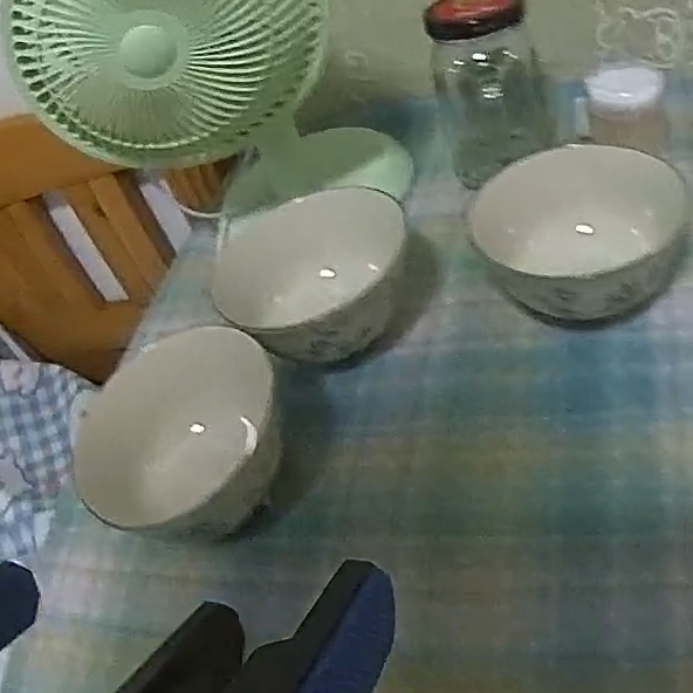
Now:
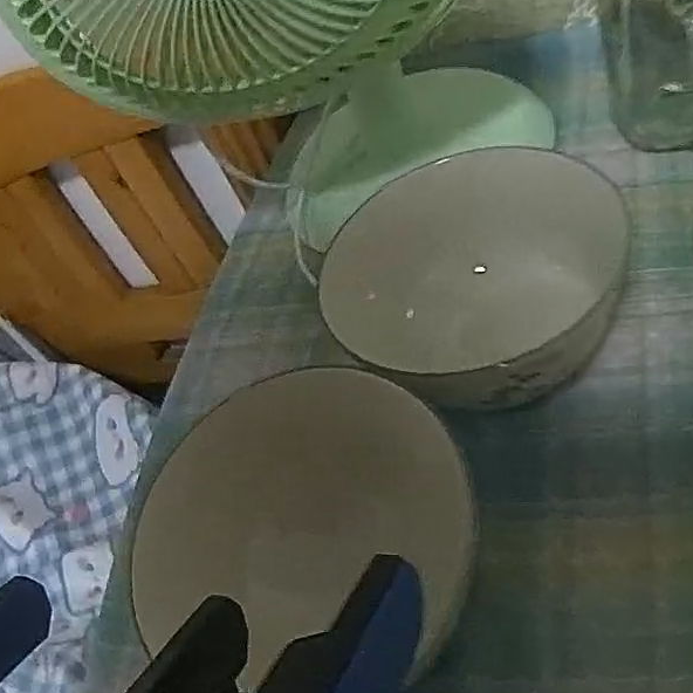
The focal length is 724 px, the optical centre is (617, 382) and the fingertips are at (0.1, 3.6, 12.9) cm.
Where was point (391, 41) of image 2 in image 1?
[273, 114]
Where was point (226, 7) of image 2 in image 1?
[160, 94]
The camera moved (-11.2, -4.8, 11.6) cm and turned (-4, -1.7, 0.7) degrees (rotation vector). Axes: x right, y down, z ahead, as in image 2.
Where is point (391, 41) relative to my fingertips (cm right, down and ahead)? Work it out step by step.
In image 1: (273, 114)
Lens distortion: too large to triangulate
Estimated depth ≈ 27.7 cm
Right of the camera ≈ -9.8 cm
Down from the camera ≈ -14.8 cm
Offset = (right, down, depth) - fingertips = (-9.8, -14.8, 27.7) - (0.1, 3.6, 12.9) = (-9.9, -18.4, 14.8) cm
Between the fingers? no
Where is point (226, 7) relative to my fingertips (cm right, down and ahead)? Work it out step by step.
In image 1: (160, 94)
Lens distortion: too large to triangulate
Estimated depth ≈ 21.1 cm
Right of the camera ≈ -14.4 cm
Down from the camera ≈ -13.8 cm
Offset = (right, down, depth) - fingertips = (-14.4, -13.8, 21.1) - (0.1, 3.6, 12.9) = (-14.5, -17.4, 8.2) cm
Between the fingers? no
